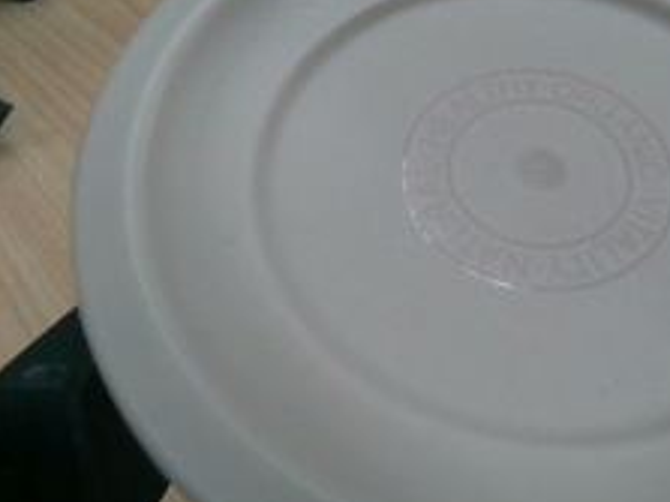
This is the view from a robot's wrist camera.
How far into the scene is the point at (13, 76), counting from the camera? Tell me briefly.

Its depth is about 288 mm.

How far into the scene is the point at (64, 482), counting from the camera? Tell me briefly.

Its depth is about 71 mm.

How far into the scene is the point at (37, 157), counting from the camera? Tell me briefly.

Its depth is about 258 mm.

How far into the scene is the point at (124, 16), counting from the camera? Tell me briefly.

Its depth is about 308 mm.

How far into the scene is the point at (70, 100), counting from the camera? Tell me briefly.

Its depth is about 276 mm.

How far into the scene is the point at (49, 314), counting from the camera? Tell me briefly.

Its depth is about 216 mm.

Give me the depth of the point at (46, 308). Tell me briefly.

About 217 mm.

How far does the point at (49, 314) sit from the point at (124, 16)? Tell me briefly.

I get 155 mm.

